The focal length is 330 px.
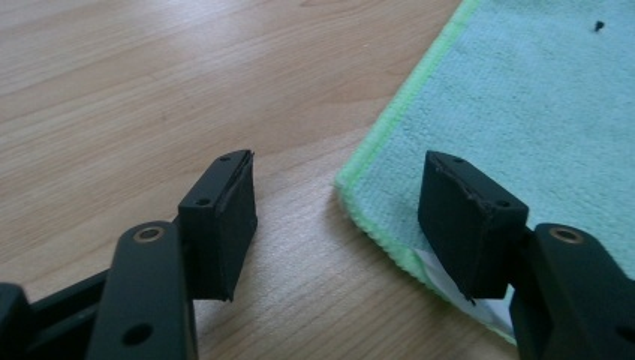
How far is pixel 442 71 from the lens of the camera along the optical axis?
142mm

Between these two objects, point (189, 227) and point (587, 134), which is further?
point (587, 134)

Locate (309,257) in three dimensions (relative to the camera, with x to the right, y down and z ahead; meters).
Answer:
(-0.003, 0.024, 0.103)

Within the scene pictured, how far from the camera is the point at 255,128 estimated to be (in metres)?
0.122

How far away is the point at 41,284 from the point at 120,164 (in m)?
0.042

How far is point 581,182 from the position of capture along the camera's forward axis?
12.2 cm

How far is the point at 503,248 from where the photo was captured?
0.228 ft

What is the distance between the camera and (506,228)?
0.223 feet

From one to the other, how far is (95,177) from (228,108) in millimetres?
51

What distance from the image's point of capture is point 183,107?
0.408ft

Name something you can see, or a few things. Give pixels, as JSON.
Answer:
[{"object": "small white tag", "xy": [448, 287]}]

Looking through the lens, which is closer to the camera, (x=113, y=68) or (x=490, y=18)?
(x=113, y=68)

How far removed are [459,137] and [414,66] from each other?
0.044 meters

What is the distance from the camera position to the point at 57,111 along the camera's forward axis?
120mm

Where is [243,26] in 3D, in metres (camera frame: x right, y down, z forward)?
(-0.034, -0.069, 0.146)

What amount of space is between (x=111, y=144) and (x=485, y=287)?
0.409ft

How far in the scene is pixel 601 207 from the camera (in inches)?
4.62
